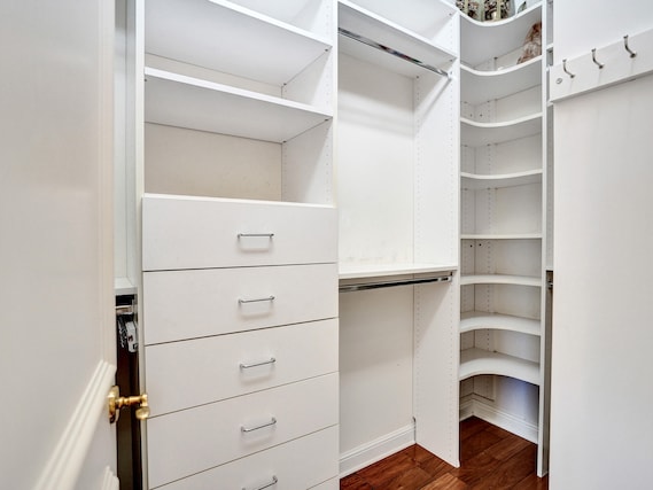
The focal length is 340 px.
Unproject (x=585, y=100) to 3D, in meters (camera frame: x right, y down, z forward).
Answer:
(0.87, -0.48, 1.13)

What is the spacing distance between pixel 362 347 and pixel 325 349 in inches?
25.3

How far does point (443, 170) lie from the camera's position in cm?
184

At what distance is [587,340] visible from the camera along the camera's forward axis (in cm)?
114

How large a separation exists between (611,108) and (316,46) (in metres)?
1.01

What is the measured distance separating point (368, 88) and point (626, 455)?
186 centimetres

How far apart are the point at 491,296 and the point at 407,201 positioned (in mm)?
938

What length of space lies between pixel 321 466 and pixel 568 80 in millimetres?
1634

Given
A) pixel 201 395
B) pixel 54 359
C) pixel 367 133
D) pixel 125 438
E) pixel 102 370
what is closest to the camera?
pixel 54 359

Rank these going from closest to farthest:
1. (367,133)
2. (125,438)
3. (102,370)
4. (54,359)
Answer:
(54,359)
(102,370)
(125,438)
(367,133)

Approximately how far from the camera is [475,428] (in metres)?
2.22

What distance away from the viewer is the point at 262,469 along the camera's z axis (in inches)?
44.8

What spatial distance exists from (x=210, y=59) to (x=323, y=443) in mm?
1549

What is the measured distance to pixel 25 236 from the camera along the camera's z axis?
0.90 feet

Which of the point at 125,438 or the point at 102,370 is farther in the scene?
the point at 125,438

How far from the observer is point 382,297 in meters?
1.93

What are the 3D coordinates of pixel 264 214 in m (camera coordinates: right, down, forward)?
(-0.21, -0.10, 1.12)

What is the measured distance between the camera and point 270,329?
115 cm

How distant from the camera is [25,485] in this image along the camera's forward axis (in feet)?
0.86

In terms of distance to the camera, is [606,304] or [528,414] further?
[528,414]

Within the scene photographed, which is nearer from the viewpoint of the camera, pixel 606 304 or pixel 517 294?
pixel 606 304

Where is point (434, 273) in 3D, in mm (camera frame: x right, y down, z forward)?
(560, 149, 1755)

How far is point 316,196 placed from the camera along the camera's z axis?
1.39 meters
